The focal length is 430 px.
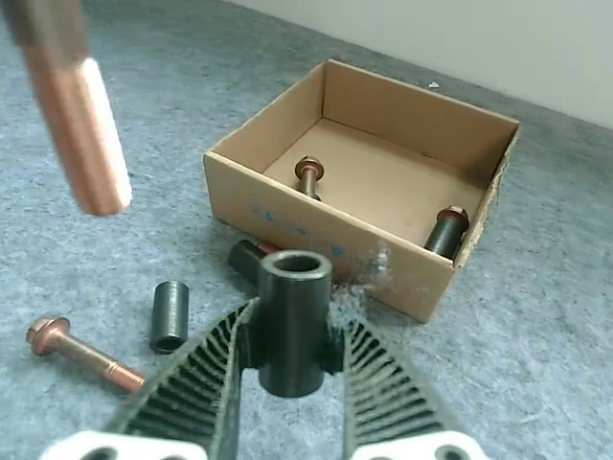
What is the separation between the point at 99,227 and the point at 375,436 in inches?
10.05

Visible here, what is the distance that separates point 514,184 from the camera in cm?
33.6

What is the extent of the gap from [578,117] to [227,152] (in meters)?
0.336

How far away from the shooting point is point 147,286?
0.251 m

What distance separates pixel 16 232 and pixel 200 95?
0.197 m

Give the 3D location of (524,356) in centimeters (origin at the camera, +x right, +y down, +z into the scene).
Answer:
(11.1, 6.8, 23.3)

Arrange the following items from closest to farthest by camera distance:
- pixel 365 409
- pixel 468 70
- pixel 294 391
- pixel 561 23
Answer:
pixel 365 409
pixel 294 391
pixel 561 23
pixel 468 70

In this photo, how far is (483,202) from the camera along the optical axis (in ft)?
0.877

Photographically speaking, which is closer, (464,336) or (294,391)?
(294,391)

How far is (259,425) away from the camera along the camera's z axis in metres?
0.202

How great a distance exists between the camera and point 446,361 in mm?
229

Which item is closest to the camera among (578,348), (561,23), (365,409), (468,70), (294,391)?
(365,409)

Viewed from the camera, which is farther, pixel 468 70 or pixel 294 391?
pixel 468 70

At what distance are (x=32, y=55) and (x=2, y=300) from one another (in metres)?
0.229

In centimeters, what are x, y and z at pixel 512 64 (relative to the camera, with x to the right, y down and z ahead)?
(18.6, -15.8, 41.3)

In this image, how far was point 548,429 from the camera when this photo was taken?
8.16 inches

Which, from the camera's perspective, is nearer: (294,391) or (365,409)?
(365,409)

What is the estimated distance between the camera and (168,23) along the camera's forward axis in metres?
0.507

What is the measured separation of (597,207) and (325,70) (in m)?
0.231

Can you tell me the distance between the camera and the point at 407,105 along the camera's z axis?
0.330 metres

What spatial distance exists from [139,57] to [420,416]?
465 millimetres

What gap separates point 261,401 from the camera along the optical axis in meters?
0.209

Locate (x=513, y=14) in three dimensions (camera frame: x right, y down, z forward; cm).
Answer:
(17.5, -19.2, 38.6)
